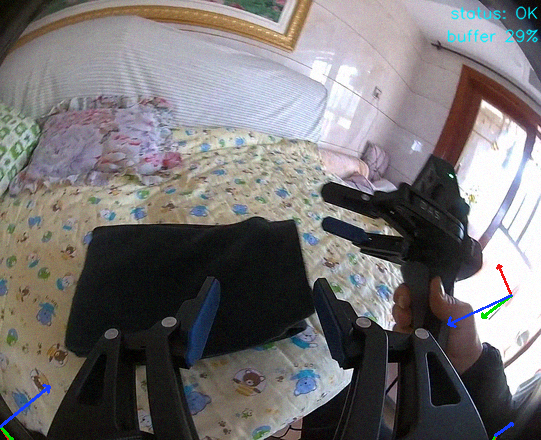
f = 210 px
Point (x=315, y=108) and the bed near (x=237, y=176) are 597 mm apart.
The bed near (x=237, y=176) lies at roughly 472 mm from the camera.
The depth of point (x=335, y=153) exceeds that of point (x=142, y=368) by 1103 mm.
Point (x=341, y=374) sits 187 mm from the camera.
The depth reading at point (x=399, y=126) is 1425 mm.
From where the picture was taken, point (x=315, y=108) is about 801 mm away.
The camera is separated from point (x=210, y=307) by 97 mm.
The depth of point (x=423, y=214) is 121 mm.
